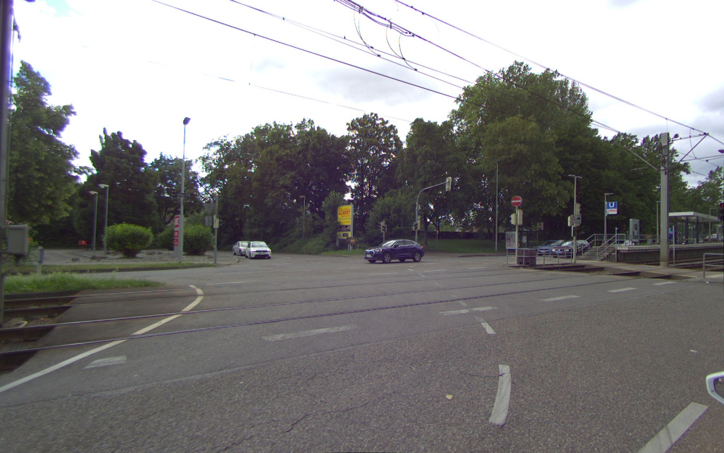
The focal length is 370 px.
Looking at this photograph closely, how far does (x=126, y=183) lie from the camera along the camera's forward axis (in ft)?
153

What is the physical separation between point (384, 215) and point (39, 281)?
30275 millimetres

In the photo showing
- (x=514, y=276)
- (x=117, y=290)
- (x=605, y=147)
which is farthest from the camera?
(x=605, y=147)

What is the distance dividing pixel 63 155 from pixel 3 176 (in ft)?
54.8

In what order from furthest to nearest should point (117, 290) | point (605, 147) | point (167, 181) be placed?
1. point (167, 181)
2. point (605, 147)
3. point (117, 290)

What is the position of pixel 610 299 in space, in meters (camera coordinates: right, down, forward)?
(5.40, 1.49, 8.14)

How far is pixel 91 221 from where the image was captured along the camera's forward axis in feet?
135

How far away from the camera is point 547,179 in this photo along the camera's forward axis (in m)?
42.2

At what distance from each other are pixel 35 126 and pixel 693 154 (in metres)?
34.3

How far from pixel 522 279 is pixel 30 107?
72.6 feet

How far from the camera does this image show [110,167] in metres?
41.3

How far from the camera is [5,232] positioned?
609 centimetres

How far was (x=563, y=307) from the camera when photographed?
7168mm

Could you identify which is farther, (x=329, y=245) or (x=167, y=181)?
(x=167, y=181)

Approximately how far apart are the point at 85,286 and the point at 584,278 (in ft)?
46.8

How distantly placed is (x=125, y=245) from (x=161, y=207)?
51.8 meters

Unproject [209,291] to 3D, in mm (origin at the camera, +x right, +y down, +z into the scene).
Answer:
(-3431, 1320, 8230)

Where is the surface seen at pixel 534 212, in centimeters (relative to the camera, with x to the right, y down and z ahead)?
(2300, -214, 5019)

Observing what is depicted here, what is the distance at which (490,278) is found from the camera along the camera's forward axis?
11609 mm

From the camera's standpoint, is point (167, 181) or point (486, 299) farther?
point (167, 181)

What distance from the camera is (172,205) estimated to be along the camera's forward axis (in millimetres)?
68645

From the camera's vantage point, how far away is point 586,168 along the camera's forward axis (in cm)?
4775

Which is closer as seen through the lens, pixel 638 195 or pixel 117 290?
pixel 117 290
